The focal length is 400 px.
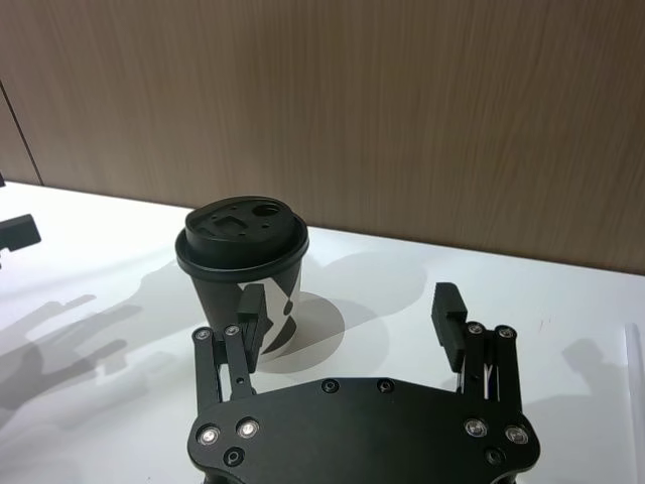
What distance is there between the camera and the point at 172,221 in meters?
0.492

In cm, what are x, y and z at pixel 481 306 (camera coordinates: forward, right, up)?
(35.4, 14.1, -5.8)

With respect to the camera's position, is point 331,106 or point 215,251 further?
point 331,106

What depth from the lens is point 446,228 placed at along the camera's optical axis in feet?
1.374

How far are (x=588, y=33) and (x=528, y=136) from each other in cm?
8.6

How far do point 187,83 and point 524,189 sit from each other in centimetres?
36.7

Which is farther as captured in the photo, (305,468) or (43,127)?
(43,127)

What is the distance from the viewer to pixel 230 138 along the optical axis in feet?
1.474

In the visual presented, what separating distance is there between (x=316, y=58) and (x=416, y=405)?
349 millimetres

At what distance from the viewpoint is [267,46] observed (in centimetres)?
38.8

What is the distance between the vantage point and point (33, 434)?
0.838ft

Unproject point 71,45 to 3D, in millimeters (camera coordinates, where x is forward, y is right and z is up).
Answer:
(458, -296, 228)

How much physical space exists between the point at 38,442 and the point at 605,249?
19.09 inches

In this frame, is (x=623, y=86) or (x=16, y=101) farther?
(x=16, y=101)

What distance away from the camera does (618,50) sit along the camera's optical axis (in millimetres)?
305

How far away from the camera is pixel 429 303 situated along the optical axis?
0.360 meters

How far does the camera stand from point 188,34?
406 mm
